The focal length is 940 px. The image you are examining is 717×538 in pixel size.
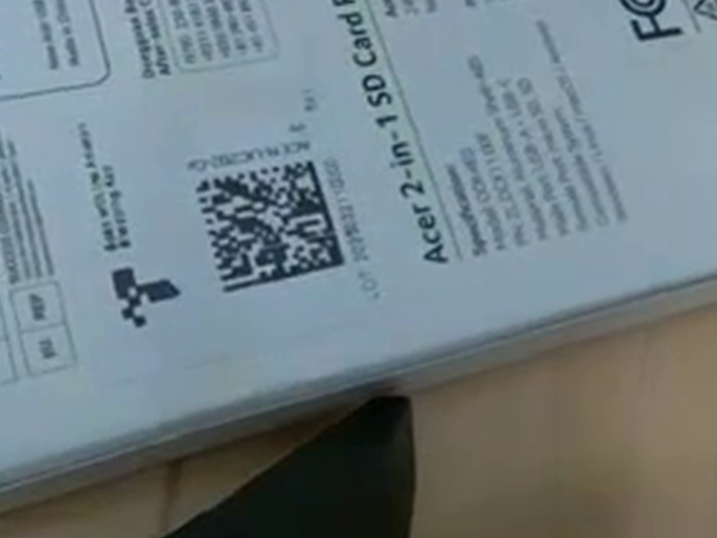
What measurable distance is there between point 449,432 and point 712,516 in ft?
0.105

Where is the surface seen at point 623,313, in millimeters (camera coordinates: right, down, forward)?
(31, 5, 105)

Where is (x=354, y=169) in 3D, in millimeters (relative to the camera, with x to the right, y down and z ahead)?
(0, -11, 106)

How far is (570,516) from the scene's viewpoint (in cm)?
10.3

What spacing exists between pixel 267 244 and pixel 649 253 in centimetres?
4.2

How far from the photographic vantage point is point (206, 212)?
0.333 ft

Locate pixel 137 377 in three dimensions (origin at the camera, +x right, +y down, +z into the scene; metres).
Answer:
(-0.021, 0.011, 0.095)

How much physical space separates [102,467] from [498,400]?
0.044m

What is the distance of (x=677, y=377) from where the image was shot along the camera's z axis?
10.9 cm

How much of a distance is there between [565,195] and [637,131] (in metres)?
0.013

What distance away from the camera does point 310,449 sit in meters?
0.092

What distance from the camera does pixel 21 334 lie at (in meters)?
0.095

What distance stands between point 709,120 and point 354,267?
0.156ft

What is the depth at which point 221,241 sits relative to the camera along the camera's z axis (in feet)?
0.330

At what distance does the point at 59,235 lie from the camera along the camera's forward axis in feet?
0.325

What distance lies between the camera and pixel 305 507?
78 millimetres

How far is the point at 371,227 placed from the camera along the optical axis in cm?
10.4

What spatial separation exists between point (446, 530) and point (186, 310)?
0.037 meters
